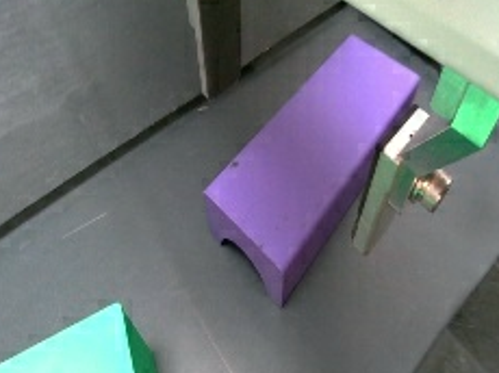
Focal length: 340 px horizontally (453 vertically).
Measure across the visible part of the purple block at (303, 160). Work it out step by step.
True size ~ 14.7 cm
Edges: (243, 248), (378, 53)
Apparent size = sqrt((378 - 243)**2 + (248 - 53)**2) = 237 px
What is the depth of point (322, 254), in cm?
21.2
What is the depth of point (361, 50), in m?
0.24
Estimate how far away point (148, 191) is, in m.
0.23
